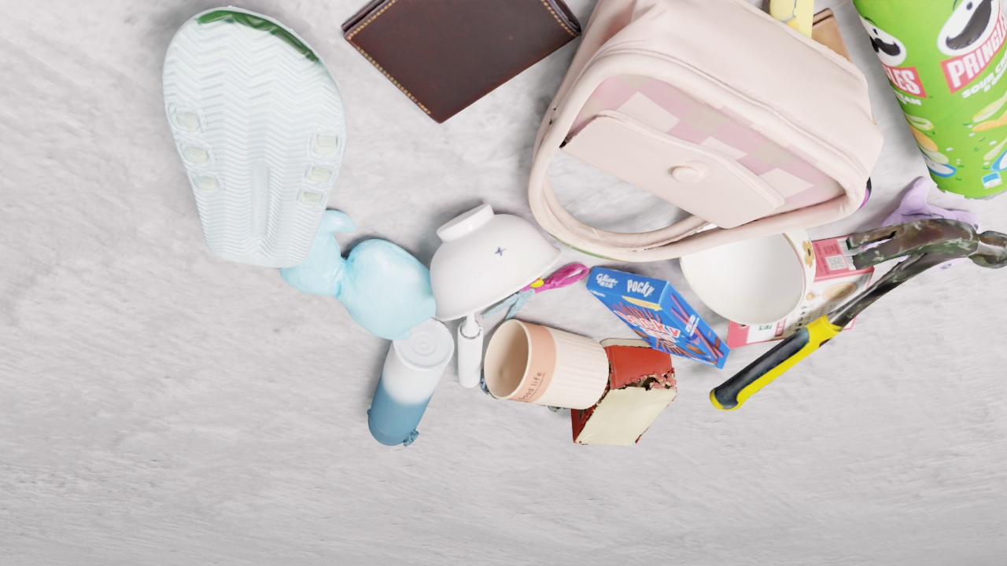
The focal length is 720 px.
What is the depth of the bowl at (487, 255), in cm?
59.5
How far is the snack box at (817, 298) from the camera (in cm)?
70.4
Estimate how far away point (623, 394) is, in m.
0.811
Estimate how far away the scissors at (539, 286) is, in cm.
70.9
